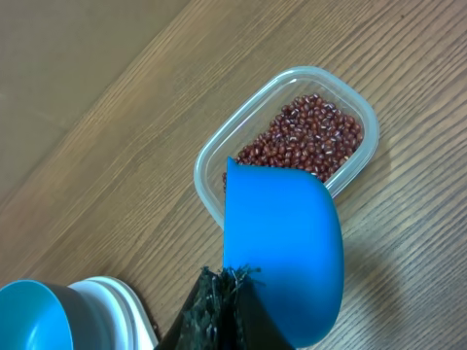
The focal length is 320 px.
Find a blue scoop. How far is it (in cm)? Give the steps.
Position in the image: (281, 219)
Edges: (224, 251), (343, 256)
Size in the image = √((343 − 224)² + (256 − 251)²) = 119 px
True size ≈ 4.3 cm
Depth = focal length × true size ÷ size in the image = 320 × 4.3 ÷ 119 = 11.6 cm
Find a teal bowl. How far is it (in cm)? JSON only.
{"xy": [37, 316], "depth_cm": 36.0}
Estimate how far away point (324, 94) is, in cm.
28.7
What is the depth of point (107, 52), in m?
0.481
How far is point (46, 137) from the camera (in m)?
0.522
